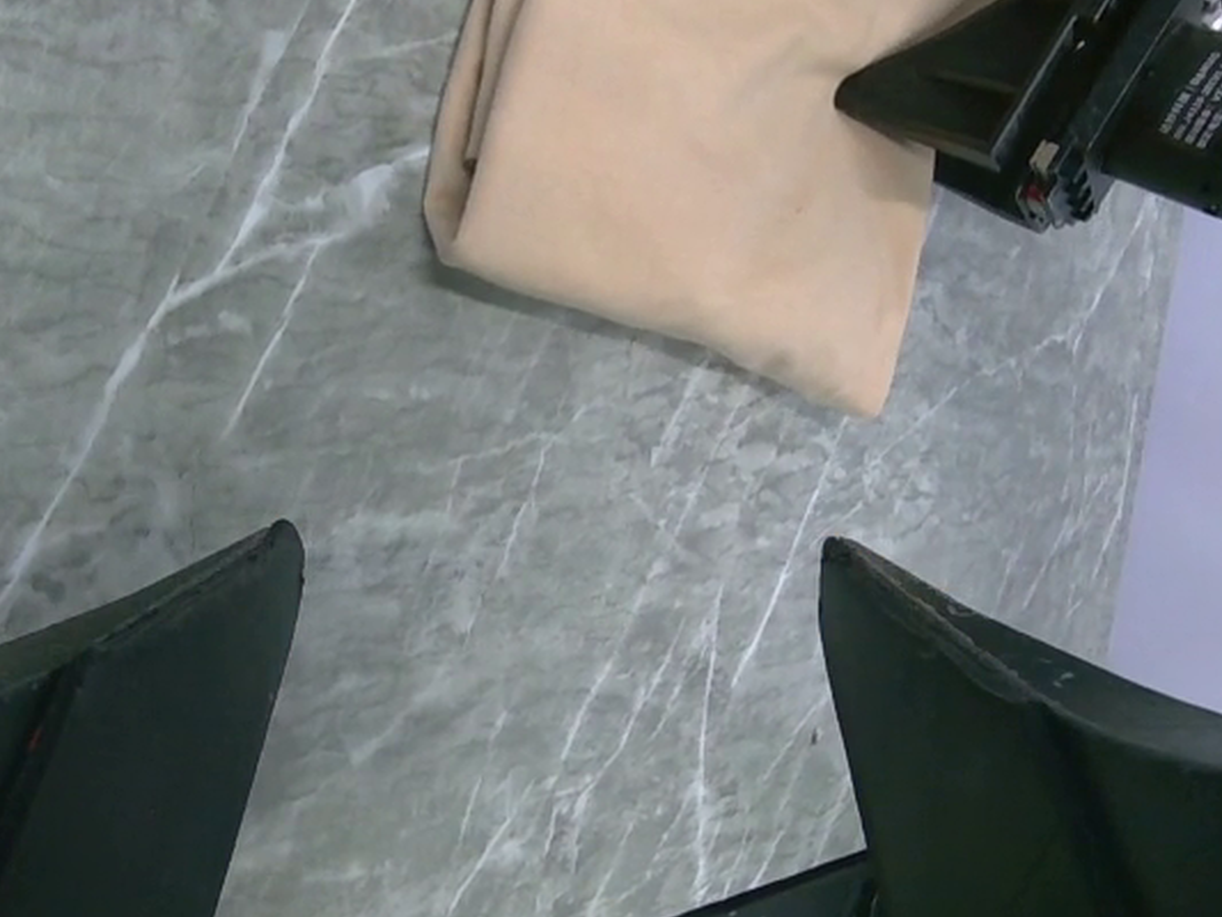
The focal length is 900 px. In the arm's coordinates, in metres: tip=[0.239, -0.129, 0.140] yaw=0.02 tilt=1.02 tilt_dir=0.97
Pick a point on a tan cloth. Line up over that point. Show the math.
Tan cloth: pixel (649, 166)
Going straight down, the gripper lands at: (246, 468)
Gap right in the image ~ 0.120 m
Gap up in the image ~ 0.092 m
Image right, in the arm's axes = (cos(yaw), sin(yaw)) = (cos(0.02), sin(0.02)) = (1.000, 0.020)
Image up, in the arm's axes = (-sin(yaw), cos(yaw)) = (-0.020, 1.000)
Move = gap right * image right + gap up * image up = 0.120 * (1.000, 0.020) + 0.092 * (-0.020, 1.000) = (0.118, 0.094) m
New position = tip + move = (0.239, -0.129) + (0.118, 0.094) = (0.357, -0.035) m
Distance to move = sqrt(0.118**2 + 0.094**2) = 0.151 m
Lined up before moving (within 0.02 m)? 0.151 >= 0.02, so no
